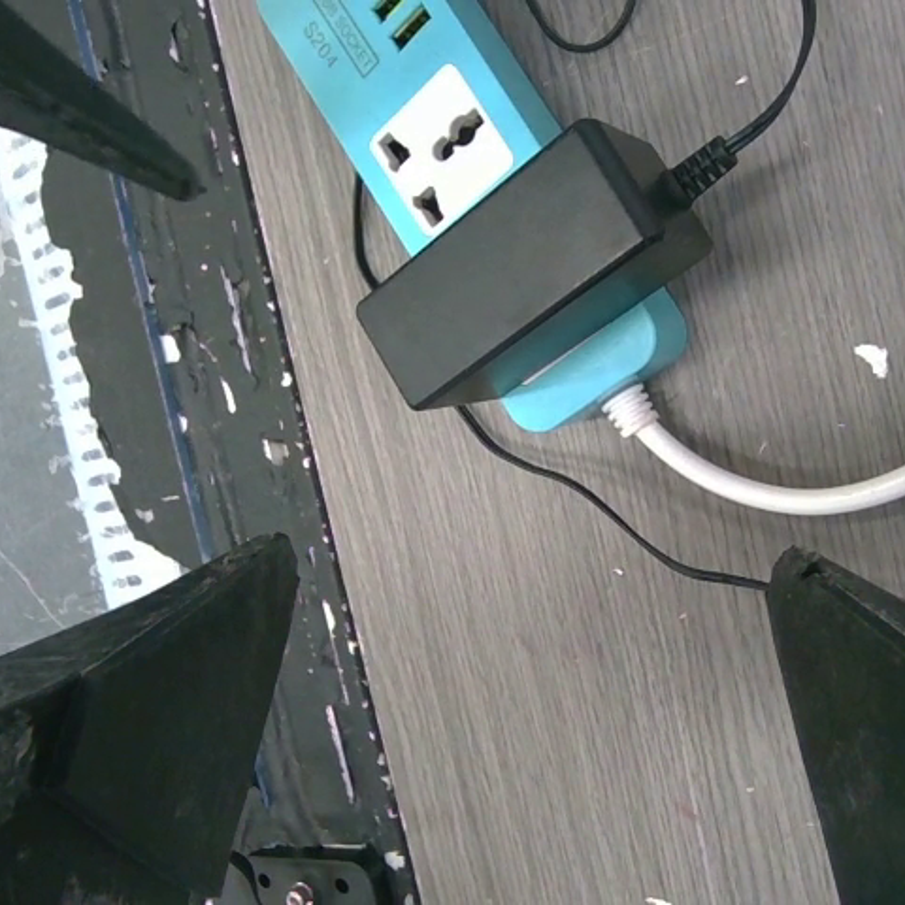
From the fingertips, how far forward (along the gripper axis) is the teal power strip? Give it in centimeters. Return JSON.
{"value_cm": 13.1}

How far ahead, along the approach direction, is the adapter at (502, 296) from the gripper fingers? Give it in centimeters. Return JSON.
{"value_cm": 5.6}

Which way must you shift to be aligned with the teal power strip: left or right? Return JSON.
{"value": "left"}

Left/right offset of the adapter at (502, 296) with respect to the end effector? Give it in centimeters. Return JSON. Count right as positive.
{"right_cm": -0.6}

